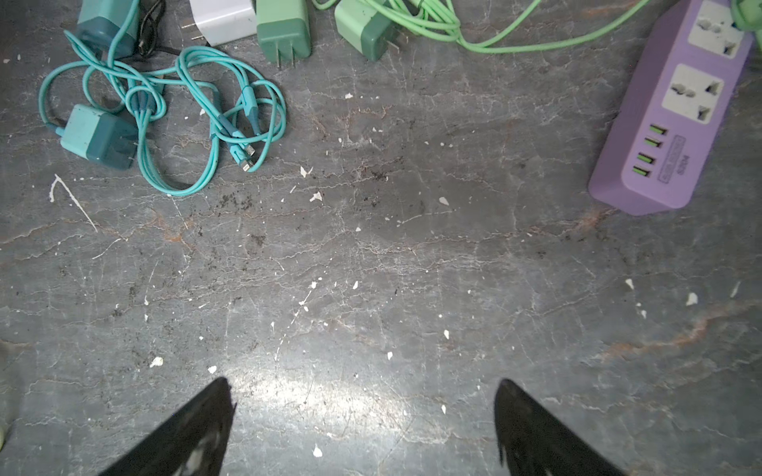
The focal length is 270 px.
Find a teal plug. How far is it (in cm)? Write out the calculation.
Position in the image: (98, 136)
Edge pixels: (90, 161), (103, 111)
Apparent span = sqrt((103 - 90)**2 + (161 - 111)**2) = 52 px
True span ~ 4.2 cm
Depth = focal length * true span / apparent span = 270 * 4.2 / 52 = 21.8 cm
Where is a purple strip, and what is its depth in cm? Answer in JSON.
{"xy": [676, 115], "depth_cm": 19.1}
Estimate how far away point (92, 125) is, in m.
0.227
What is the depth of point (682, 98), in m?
0.192
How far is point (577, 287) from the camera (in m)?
0.218
